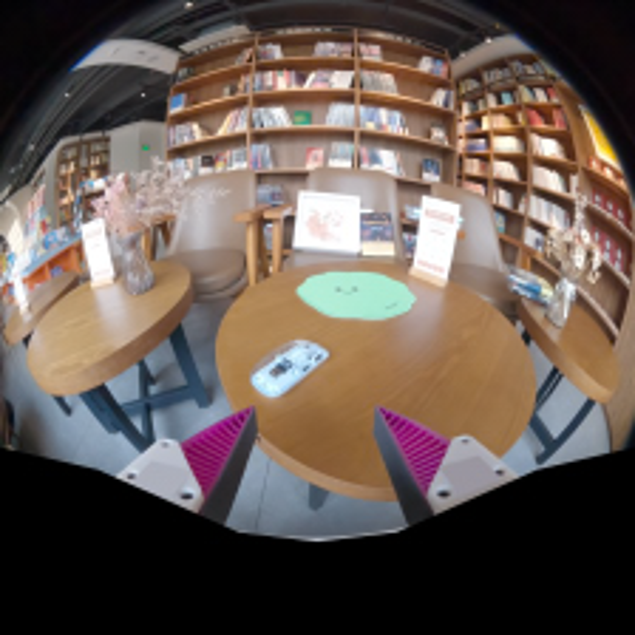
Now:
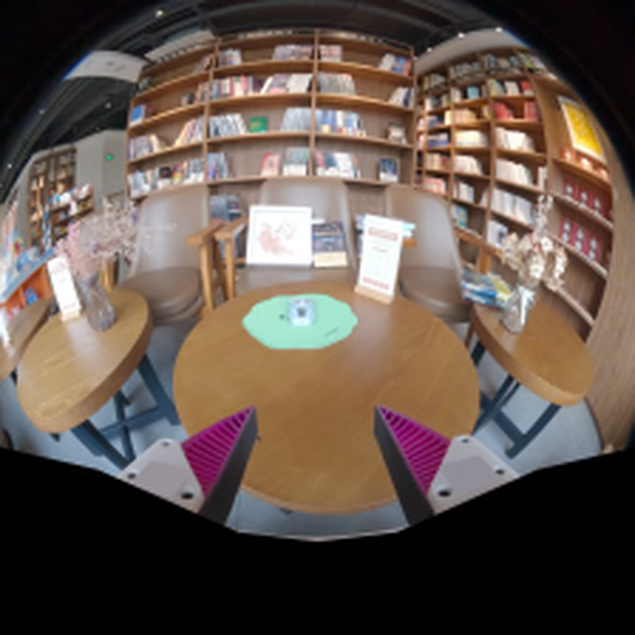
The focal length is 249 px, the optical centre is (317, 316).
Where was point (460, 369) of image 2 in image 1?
[517, 353]
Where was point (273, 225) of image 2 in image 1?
[321, 211]
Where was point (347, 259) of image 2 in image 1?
[395, 250]
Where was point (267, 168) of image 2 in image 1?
[312, 162]
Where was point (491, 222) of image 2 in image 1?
[528, 228]
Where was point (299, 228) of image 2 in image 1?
[347, 216]
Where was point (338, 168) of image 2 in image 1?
[383, 165]
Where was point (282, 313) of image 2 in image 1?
[338, 285]
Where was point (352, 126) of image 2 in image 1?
[396, 124]
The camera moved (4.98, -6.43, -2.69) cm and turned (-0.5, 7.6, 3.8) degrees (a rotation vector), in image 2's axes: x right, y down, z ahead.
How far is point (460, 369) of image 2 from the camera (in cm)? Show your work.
Same point in image 1: (517, 353)
Lens distortion: too large to triangulate
Depth by eye ≈ 43.3 cm
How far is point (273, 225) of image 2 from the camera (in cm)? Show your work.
Same point in image 1: (321, 211)
Lens distortion: too large to triangulate
Depth by eye ≈ 108.4 cm
